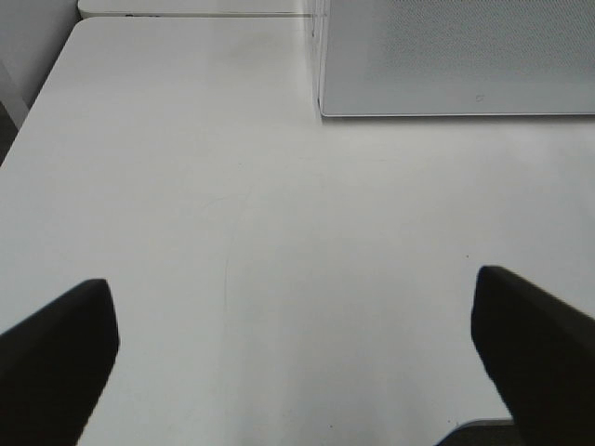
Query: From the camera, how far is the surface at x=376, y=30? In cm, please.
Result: 44.8 centimeters.
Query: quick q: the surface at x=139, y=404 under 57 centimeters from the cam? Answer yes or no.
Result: Yes.
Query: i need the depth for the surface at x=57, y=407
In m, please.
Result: 0.094 meters.
